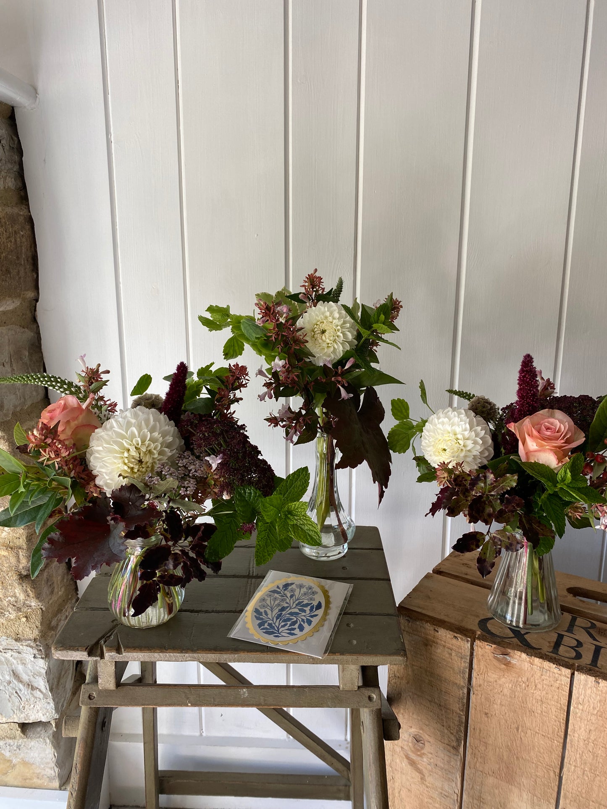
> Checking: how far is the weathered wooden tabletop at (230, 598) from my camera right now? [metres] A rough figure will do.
Approximately 0.81 m.
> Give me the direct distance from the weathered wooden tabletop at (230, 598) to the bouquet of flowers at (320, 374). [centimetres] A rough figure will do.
roughly 27 cm
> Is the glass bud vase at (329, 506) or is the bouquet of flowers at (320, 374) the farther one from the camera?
It's the glass bud vase.
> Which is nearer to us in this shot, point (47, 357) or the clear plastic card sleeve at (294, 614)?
The clear plastic card sleeve at (294, 614) is nearer.
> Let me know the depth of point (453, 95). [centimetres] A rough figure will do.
Its depth is about 92 cm.
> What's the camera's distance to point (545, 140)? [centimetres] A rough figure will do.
Point (545, 140) sits about 92 cm away.
